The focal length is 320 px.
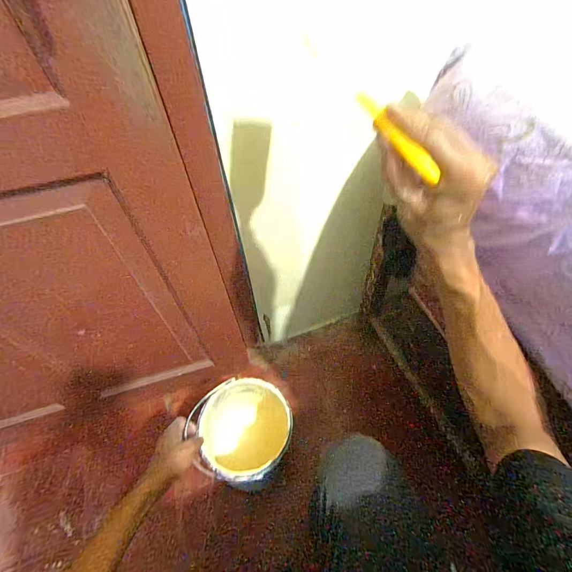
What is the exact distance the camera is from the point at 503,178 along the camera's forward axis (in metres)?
0.334

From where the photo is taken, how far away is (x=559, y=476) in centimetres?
35.2

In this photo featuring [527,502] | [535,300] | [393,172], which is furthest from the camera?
[527,502]

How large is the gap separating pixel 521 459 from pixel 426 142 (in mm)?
394

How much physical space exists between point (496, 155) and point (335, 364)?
1.961ft

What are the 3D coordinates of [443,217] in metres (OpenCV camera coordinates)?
(0.135, -0.059, 0.272)

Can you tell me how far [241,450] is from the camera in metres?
0.704

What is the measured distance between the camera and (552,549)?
1.178ft

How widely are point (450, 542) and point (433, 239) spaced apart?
0.457 metres

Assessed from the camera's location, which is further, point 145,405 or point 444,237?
point 145,405

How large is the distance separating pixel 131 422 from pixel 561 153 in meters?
0.924

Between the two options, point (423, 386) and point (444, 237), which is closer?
point (444, 237)

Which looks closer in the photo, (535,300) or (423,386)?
(535,300)

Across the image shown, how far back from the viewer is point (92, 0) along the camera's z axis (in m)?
0.273

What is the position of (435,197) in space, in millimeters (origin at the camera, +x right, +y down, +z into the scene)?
(124, -73, 264)

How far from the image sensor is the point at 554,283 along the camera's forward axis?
1.014ft

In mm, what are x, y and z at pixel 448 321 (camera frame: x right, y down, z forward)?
(180, 39, 351)

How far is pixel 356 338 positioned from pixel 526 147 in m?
0.565

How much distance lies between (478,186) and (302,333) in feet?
2.219

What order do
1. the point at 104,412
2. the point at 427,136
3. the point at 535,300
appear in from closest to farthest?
the point at 427,136, the point at 535,300, the point at 104,412

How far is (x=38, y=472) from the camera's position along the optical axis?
27.66 inches

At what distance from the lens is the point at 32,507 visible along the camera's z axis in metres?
0.674

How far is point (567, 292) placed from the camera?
0.984 feet
